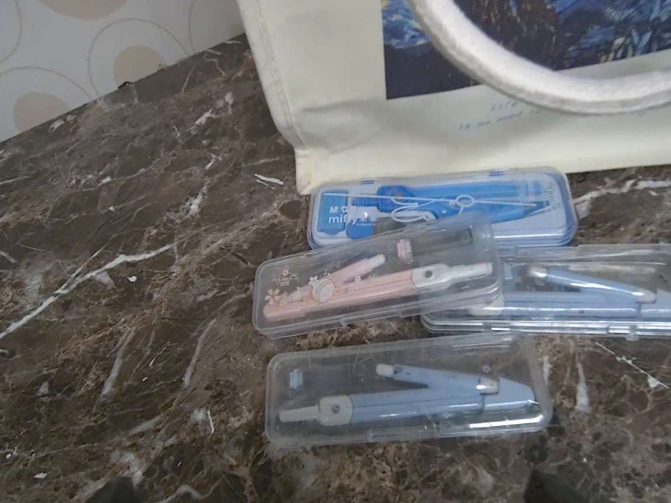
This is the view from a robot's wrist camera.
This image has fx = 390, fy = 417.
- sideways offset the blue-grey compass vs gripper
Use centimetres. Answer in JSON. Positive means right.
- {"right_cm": 3.8}
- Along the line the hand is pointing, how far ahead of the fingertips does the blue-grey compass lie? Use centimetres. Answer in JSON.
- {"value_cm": 8.8}
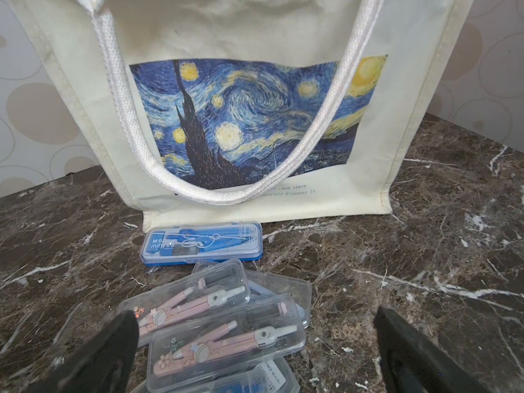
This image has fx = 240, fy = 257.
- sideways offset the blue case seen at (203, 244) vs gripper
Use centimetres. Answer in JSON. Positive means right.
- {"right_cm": -6.9}
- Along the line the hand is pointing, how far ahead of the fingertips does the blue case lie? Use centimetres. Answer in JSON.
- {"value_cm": 18.2}
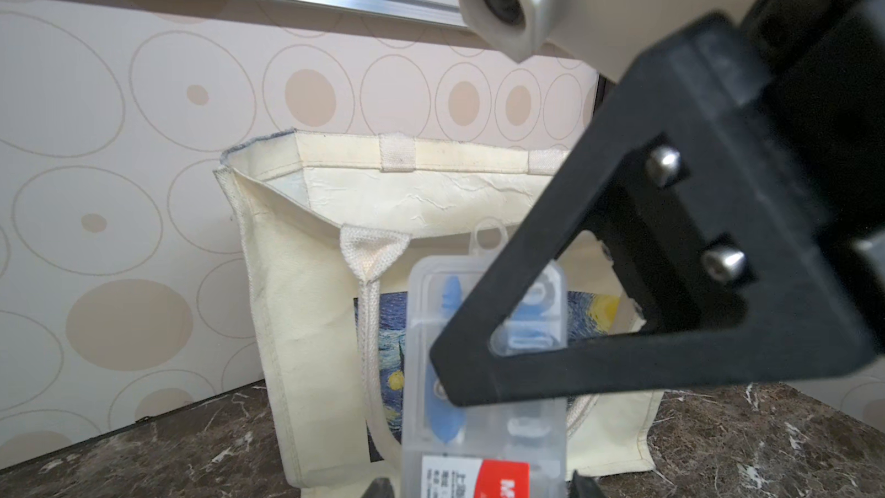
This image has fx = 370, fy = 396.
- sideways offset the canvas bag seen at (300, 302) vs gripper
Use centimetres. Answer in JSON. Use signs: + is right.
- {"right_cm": -11.9}
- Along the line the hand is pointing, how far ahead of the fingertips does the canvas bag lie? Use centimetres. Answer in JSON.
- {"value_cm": 15.3}
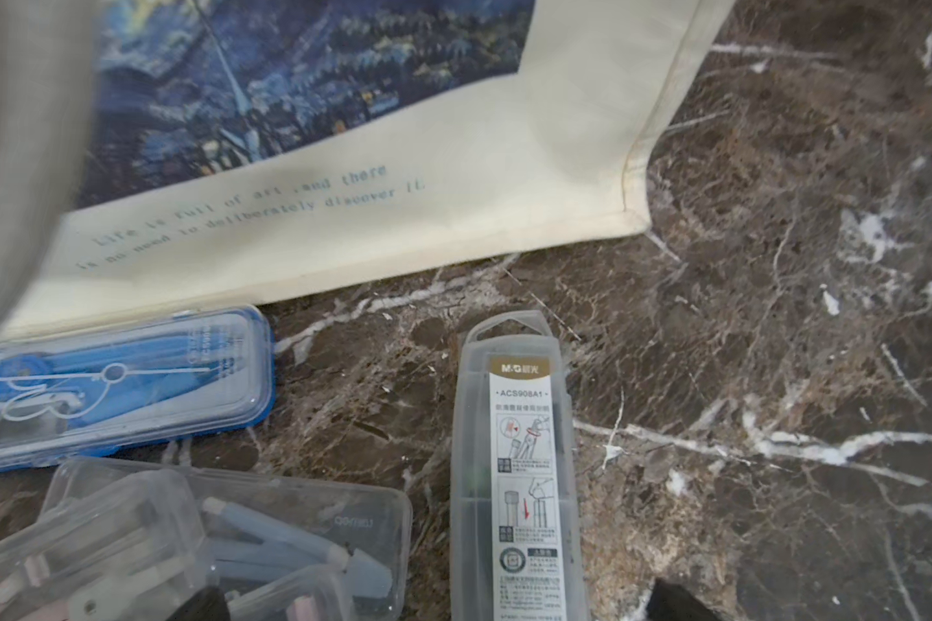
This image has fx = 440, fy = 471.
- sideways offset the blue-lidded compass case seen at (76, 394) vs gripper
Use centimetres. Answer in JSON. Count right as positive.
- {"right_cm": -14.9}
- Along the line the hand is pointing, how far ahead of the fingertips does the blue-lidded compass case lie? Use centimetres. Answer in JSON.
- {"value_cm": 9.3}
